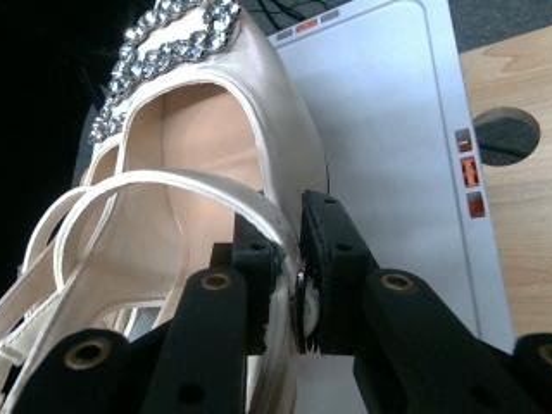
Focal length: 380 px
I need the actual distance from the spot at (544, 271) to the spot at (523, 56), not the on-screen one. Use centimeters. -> 17.2 centimeters
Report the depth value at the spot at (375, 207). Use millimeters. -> 163 millimeters
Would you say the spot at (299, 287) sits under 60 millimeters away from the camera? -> no
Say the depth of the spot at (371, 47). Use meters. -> 0.183 meters
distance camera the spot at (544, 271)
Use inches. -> 10.6 inches
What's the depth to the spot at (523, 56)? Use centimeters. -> 31.4 centimeters
